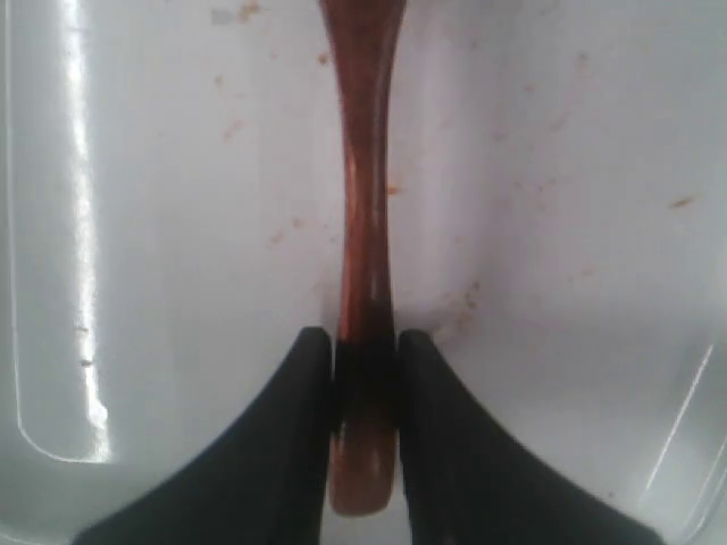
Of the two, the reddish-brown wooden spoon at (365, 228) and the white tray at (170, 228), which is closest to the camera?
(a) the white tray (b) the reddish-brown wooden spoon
b
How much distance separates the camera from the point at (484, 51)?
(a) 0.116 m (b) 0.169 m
a
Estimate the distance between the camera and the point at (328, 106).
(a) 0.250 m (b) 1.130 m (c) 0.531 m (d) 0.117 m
d
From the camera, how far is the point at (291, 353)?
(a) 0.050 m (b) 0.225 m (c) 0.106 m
c
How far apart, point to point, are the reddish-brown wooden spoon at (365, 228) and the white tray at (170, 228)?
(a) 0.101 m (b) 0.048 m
b
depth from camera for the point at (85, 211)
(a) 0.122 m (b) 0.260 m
a
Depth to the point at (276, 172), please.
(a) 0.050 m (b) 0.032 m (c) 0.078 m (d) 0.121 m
d
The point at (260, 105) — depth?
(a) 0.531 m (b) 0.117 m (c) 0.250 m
b
